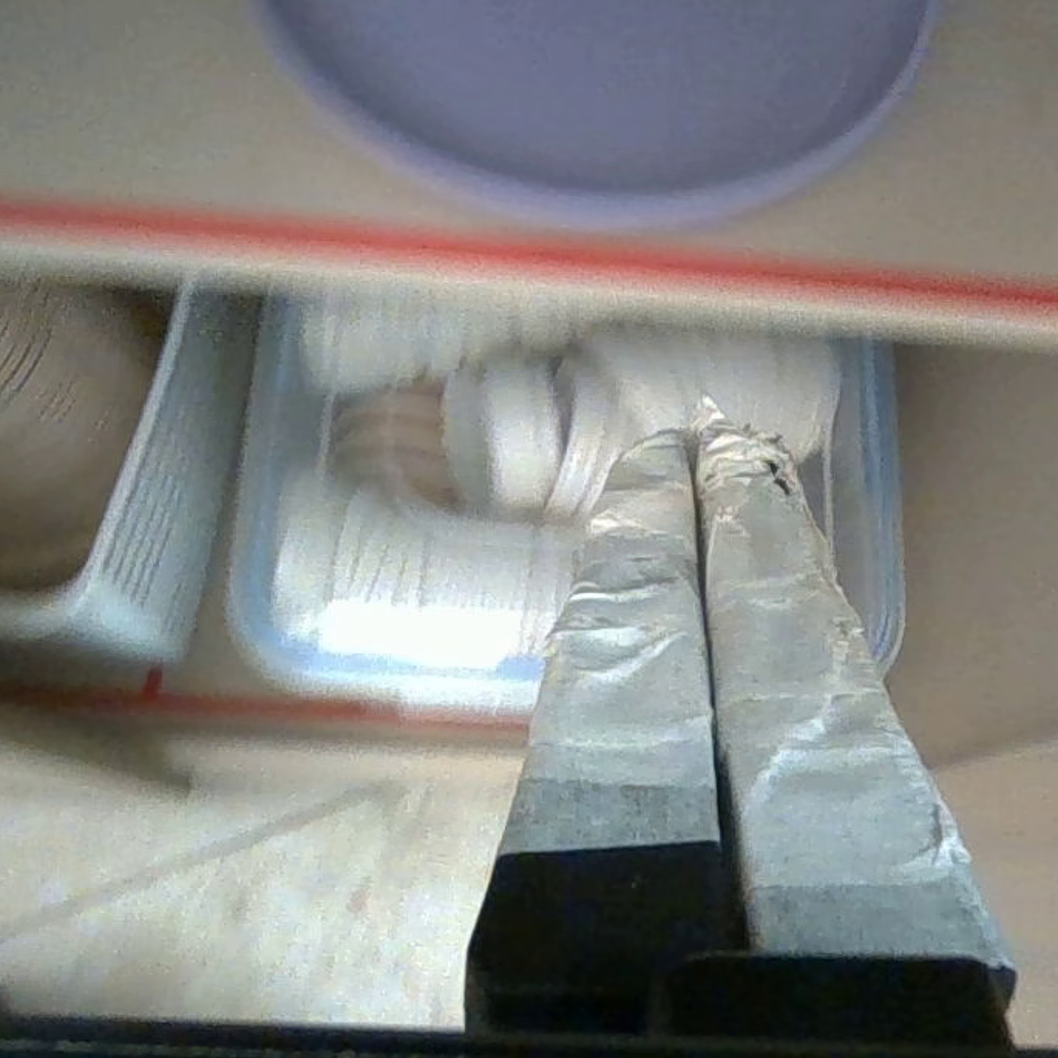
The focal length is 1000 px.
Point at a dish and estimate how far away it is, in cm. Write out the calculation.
Pixel: (593, 67)
Opposite edges: (308, 88), (908, 88)
Size in pixels = 908 - 308 = 600 px
Physical size ≈ 16.9 cm
Depth = focal length × physical size / size in pixels = 1000 × 16.9 / 600 = 28.2 cm
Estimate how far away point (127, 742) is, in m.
0.552
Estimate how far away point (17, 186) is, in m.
0.259
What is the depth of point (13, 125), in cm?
26.5
